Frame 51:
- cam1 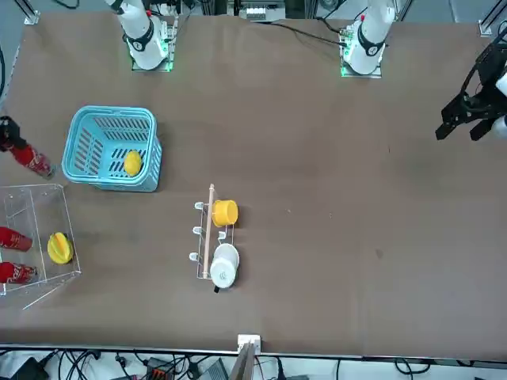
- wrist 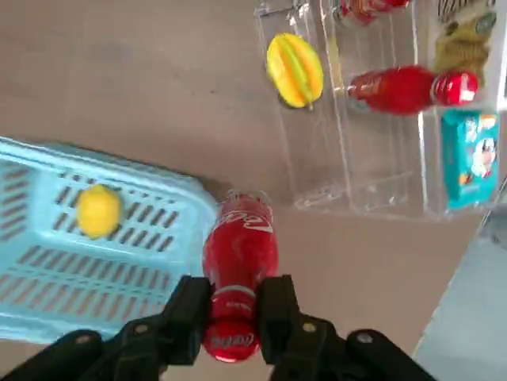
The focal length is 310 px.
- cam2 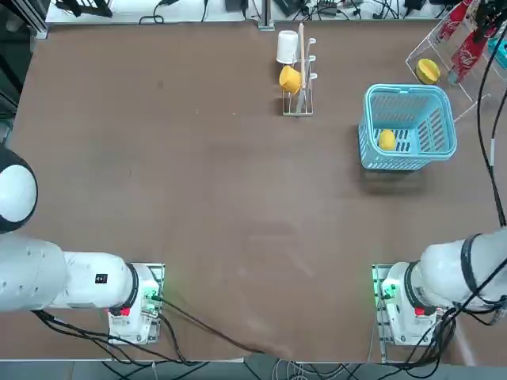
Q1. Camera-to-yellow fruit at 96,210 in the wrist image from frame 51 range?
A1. 448 mm

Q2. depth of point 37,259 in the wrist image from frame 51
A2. 464 mm

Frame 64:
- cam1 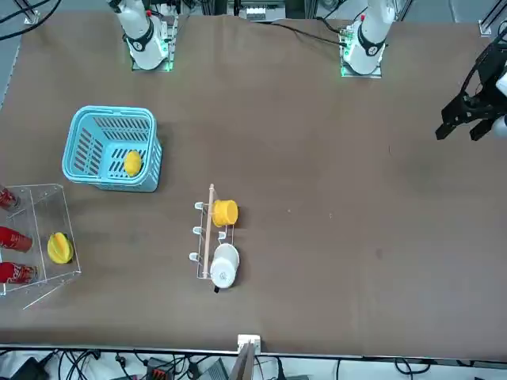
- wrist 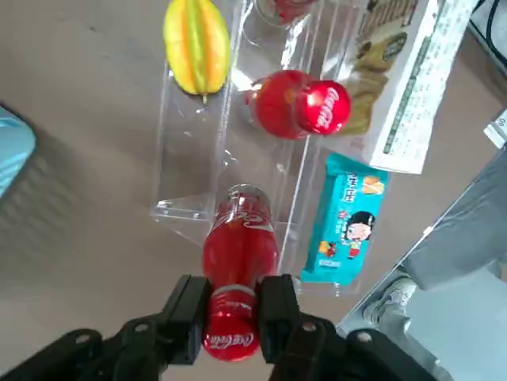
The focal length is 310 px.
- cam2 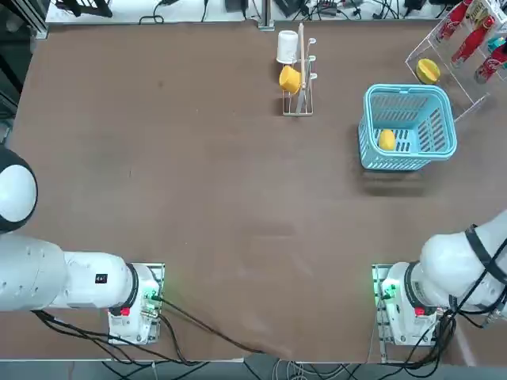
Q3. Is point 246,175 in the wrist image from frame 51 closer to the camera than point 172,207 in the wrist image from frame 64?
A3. no

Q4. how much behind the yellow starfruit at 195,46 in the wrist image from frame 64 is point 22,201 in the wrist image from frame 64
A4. 80 mm

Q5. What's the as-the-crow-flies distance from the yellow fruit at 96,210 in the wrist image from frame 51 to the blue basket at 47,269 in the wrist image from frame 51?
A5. 116 mm

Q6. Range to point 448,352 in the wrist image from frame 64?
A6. 1309 mm

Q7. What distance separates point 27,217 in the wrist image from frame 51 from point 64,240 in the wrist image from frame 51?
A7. 64 mm

